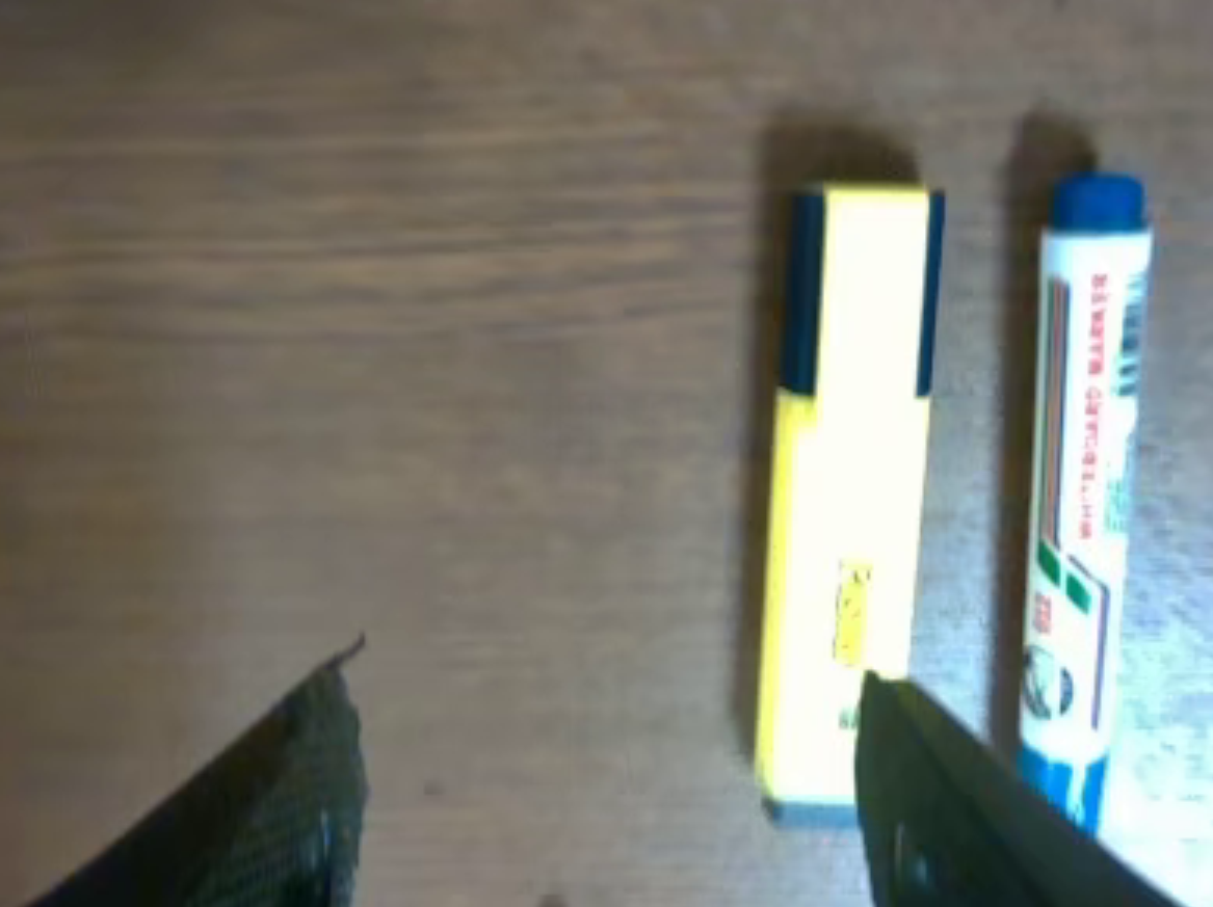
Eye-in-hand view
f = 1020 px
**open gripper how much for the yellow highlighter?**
roughly 25 mm

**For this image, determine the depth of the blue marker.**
roughly 157 mm

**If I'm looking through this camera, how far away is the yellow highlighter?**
roughly 162 mm

